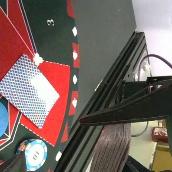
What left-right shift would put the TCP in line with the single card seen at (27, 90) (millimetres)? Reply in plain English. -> Compared with the fingertips, the single card seen at (27, 90) sits off to the side by 59 millimetres to the left.
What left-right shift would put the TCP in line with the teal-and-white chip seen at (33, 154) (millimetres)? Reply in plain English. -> Compared with the fingertips, the teal-and-white chip seen at (33, 154) sits off to the side by 50 millimetres to the left.
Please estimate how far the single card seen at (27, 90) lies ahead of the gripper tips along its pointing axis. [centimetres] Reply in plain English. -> The approach-axis offset between the TCP and the single card seen at (27, 90) is 13.7 centimetres.
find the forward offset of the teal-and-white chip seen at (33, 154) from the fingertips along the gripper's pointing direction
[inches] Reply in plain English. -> Along the gripper's pointing direction, the teal-and-white chip seen at (33, 154) lies ahead of the fingertips by 3.8 inches.
